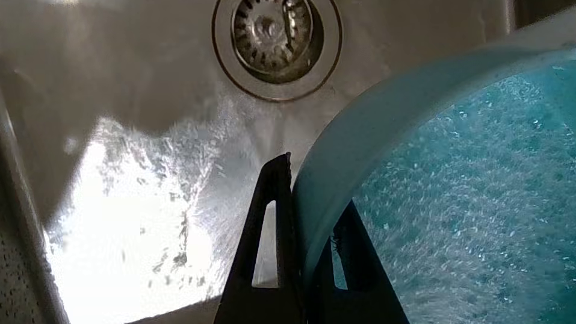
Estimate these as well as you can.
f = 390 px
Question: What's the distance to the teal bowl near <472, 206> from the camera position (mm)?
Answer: approx. 149 millimetres

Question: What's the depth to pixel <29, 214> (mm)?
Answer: approx. 293 millimetres

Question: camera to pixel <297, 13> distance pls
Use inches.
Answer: approx. 13.8 inches

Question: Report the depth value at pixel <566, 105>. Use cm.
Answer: approx. 12.7 centimetres

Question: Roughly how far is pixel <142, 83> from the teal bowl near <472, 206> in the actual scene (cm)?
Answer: approx. 26.3 centimetres

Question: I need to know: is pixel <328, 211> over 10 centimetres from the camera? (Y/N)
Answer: N

